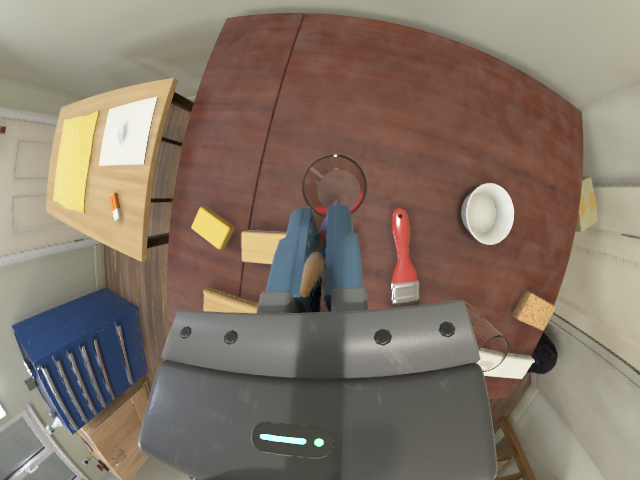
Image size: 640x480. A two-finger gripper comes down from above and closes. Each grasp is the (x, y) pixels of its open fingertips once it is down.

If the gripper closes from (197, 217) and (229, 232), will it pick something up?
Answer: No

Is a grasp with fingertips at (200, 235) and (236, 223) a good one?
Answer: Yes

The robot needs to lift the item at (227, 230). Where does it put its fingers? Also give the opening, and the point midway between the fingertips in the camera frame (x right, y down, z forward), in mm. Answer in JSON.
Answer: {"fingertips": [[204, 241], [221, 207]], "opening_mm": 82, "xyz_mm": [-212, -30, 449]}

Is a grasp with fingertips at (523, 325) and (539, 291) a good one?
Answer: Yes

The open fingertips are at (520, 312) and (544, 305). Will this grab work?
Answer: No

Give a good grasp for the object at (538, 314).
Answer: [[524, 325], [540, 292]]

